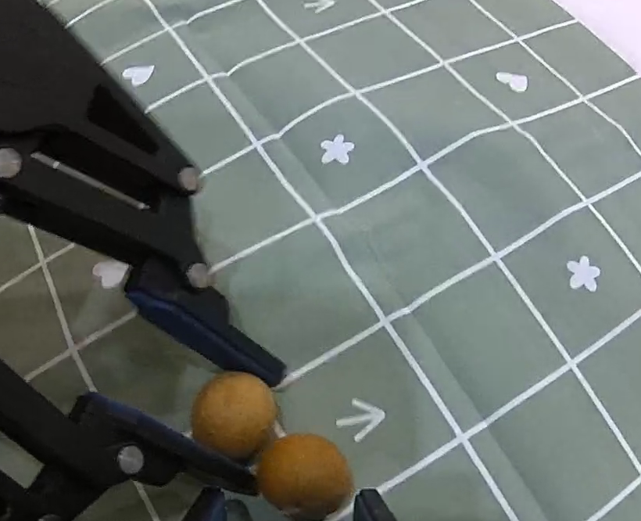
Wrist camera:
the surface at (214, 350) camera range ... 17 cm
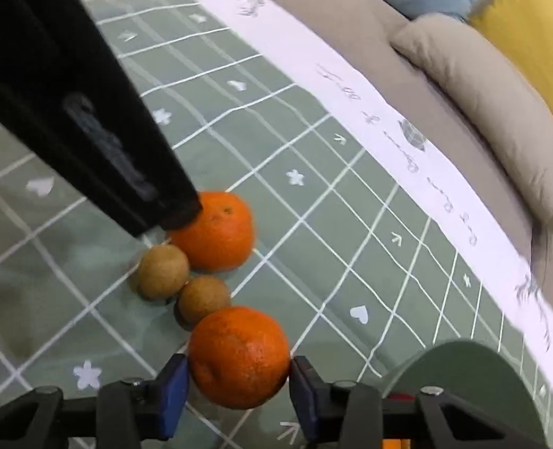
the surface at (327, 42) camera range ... 50 cm
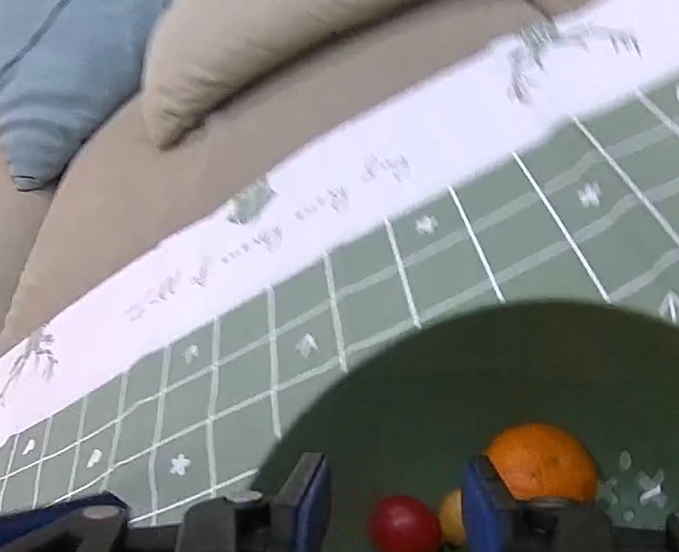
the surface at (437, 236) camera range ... 40 cm
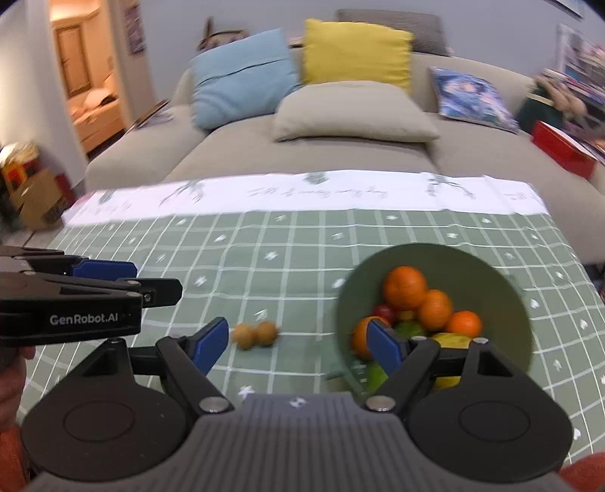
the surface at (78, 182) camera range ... 176 cm
